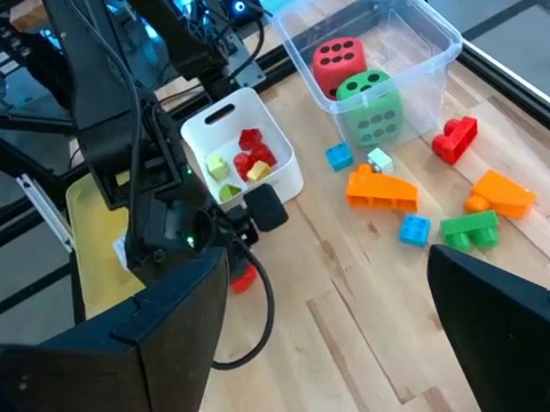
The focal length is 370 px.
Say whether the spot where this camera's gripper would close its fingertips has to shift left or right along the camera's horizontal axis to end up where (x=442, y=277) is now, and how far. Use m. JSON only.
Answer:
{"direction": "right", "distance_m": 0.026}

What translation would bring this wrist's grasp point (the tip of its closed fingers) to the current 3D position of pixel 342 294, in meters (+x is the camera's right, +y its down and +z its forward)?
(0.068, 0.095, 0.365)

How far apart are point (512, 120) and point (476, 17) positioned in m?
1.750

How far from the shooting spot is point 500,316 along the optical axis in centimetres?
7.1

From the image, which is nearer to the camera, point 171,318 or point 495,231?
point 171,318

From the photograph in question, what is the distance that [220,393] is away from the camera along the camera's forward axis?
466 mm

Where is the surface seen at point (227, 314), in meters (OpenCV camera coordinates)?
(-0.064, 0.148, 0.516)

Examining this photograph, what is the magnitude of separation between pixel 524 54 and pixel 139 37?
2.300 m

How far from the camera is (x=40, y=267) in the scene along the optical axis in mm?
1926

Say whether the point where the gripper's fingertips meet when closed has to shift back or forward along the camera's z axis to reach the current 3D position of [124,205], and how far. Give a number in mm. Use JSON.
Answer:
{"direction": "forward", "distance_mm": 239}

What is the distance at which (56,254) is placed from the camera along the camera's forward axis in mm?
1936

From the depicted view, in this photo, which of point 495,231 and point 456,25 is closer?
point 495,231

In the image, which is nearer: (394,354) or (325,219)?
(394,354)

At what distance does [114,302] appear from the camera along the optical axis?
0.553m

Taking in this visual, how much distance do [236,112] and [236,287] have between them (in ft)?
0.991

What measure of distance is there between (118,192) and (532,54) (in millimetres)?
1963

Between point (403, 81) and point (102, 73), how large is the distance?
31.7cm

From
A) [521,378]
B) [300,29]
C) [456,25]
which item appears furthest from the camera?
[456,25]

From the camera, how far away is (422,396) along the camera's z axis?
388mm

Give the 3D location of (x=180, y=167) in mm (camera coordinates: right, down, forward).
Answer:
(-85, -35, 345)

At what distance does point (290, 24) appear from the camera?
637 millimetres

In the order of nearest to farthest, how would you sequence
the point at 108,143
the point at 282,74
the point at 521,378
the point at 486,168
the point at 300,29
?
the point at 521,378
the point at 108,143
the point at 486,168
the point at 300,29
the point at 282,74

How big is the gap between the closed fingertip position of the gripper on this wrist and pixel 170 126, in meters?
0.274

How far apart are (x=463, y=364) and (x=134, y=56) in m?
2.728

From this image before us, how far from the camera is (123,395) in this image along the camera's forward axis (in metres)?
0.056

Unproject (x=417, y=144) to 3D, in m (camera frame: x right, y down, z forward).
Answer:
(0.213, -0.091, 0.543)

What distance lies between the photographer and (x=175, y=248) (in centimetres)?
32.1
